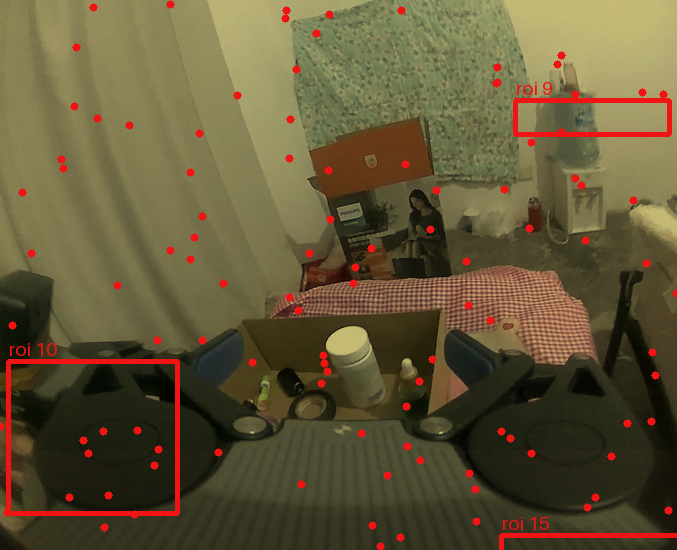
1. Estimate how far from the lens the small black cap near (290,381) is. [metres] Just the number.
0.470
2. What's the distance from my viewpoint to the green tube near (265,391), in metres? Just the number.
0.461
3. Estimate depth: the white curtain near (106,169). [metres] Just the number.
0.958
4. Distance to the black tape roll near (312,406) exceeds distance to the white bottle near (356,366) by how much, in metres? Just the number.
0.057
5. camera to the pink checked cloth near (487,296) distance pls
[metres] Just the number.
0.510
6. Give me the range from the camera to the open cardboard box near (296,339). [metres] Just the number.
0.467
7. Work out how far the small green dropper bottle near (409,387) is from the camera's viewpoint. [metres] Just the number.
0.335
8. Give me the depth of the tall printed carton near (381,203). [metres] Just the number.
1.228
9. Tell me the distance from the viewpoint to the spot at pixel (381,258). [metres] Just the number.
1.342
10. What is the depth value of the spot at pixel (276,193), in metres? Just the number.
1.548
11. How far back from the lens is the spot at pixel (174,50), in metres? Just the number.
1.194
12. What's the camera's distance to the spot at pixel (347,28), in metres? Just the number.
1.477
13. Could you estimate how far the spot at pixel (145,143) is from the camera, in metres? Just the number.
1.119
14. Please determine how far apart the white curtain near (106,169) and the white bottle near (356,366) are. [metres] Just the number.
1.225
